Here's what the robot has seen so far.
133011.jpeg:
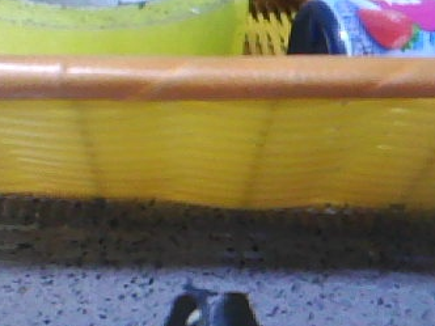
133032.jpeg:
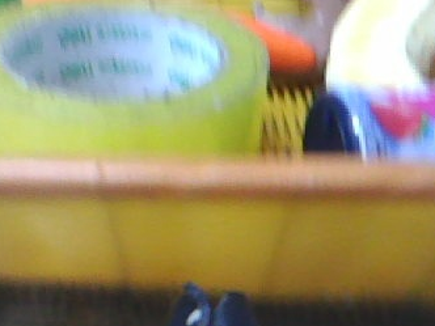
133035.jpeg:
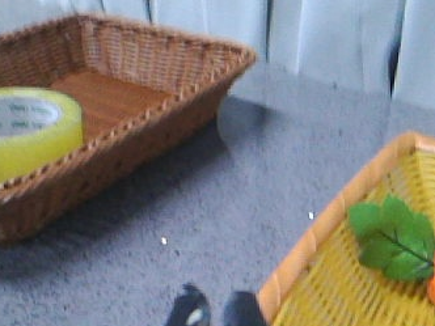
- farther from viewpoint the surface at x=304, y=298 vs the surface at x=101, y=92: surface at x=101, y=92
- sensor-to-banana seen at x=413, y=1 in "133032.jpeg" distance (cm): 29.9
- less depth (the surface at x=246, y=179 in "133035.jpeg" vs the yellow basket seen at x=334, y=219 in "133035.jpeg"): yellow basket seen at x=334, y=219 in "133035.jpeg"
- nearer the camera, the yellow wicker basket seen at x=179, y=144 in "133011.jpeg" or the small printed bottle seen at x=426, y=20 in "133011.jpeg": yellow wicker basket
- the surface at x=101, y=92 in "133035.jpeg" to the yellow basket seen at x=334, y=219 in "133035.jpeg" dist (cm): 36.1
